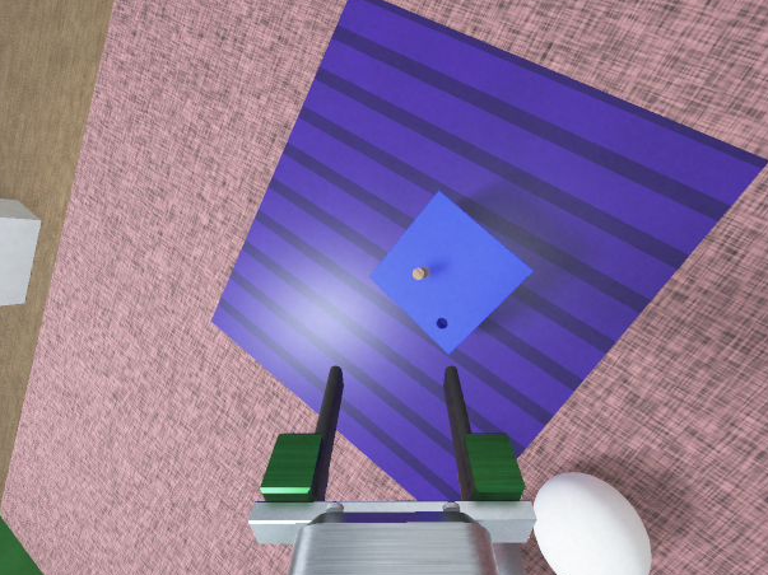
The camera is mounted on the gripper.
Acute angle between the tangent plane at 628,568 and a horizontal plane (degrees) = 29°
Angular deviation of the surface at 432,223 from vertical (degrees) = 90°
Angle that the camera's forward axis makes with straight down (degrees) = 23°
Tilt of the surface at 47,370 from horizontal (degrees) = 0°
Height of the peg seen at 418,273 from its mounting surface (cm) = 2cm
